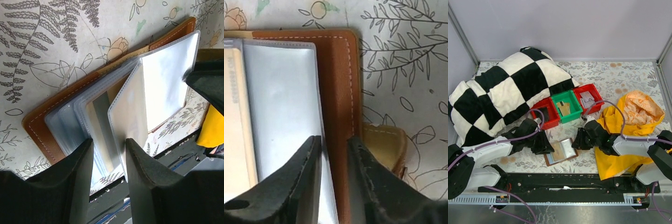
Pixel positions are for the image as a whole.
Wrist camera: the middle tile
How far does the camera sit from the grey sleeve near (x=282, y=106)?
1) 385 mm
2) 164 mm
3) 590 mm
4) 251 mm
2)

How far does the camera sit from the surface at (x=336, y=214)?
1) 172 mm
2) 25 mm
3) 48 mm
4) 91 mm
1)

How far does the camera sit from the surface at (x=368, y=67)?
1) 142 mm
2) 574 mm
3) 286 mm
1)

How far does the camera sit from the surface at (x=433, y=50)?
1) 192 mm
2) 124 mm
2)

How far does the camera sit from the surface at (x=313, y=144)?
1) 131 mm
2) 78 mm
1)

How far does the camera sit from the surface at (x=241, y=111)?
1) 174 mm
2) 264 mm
1)

